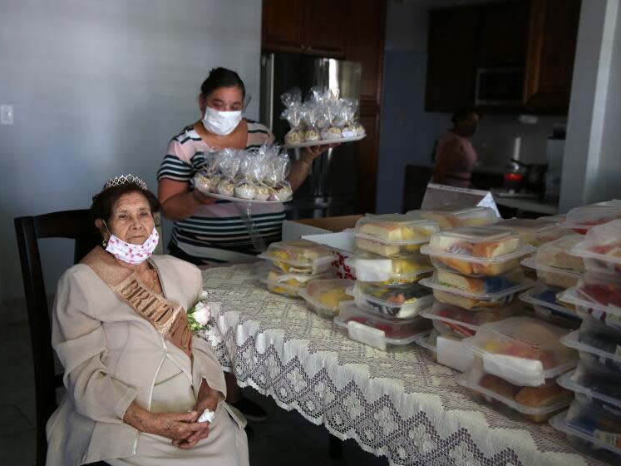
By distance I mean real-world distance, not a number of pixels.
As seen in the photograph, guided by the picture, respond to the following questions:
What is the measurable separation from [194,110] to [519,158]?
11.0ft

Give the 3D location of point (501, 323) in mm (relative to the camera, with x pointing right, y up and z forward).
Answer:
(363, -172, 1159)

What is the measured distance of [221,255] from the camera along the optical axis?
217cm

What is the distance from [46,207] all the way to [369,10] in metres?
3.12

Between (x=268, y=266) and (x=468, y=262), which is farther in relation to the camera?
(x=268, y=266)

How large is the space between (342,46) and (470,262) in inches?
163

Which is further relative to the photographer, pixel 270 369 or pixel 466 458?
pixel 270 369

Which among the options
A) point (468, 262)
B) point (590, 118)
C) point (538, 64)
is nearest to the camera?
point (468, 262)

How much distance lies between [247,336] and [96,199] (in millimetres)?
526

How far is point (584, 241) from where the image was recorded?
1.04 meters

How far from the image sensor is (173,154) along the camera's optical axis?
213cm

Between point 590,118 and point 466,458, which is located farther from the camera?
point 590,118

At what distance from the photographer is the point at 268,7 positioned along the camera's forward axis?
4.50 meters

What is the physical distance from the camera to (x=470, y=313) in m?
1.23

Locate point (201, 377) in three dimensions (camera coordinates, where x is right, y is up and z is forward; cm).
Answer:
(-27, -36, 151)

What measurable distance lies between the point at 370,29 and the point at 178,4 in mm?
1873

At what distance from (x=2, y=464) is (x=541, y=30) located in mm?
3354

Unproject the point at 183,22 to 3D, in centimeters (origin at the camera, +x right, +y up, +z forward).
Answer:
(-83, 138, 397)

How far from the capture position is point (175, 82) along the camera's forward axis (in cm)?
398

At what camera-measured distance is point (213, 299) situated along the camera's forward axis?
166 cm

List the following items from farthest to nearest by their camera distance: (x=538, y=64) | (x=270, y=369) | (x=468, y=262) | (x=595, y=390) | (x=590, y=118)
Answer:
1. (x=538, y=64)
2. (x=590, y=118)
3. (x=270, y=369)
4. (x=468, y=262)
5. (x=595, y=390)

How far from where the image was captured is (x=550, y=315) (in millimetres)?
1212

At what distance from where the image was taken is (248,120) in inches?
93.1
